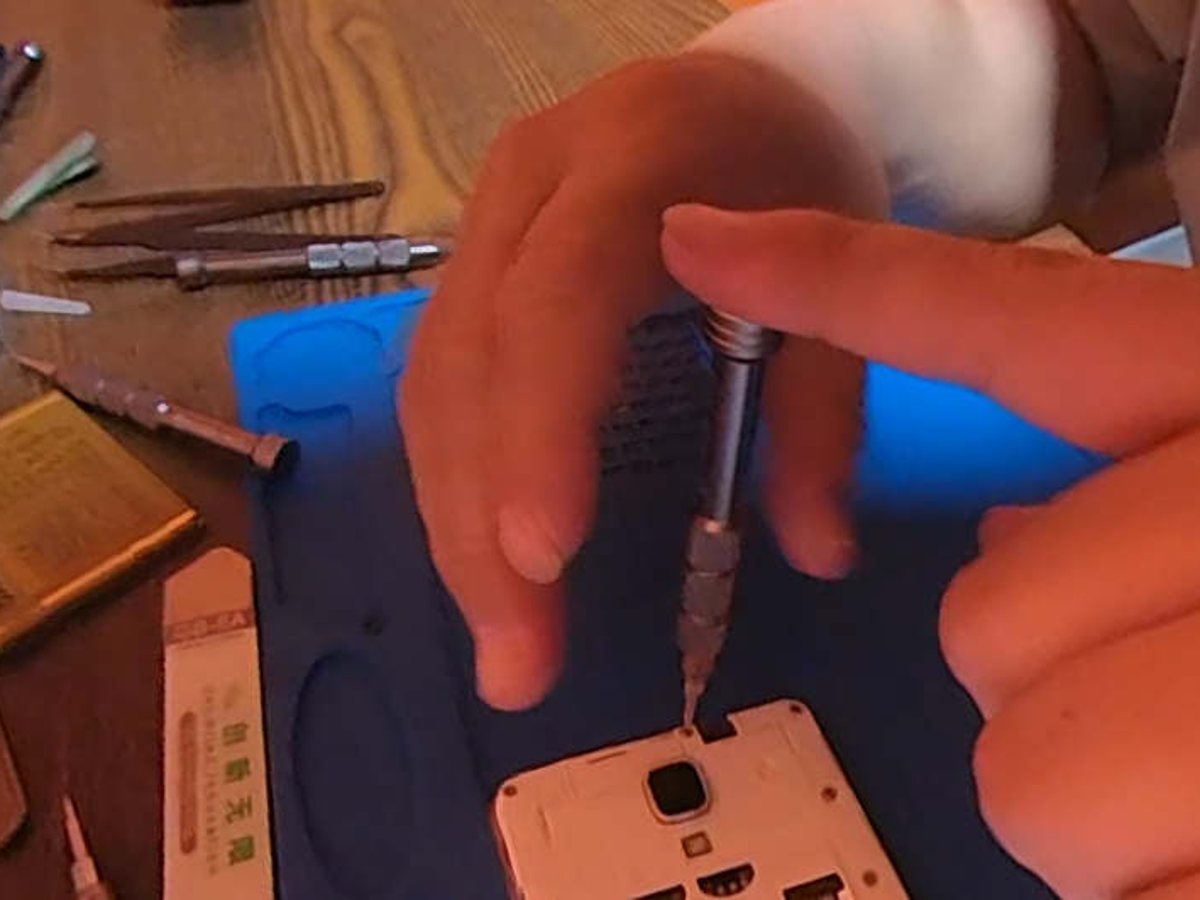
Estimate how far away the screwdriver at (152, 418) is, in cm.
27.5
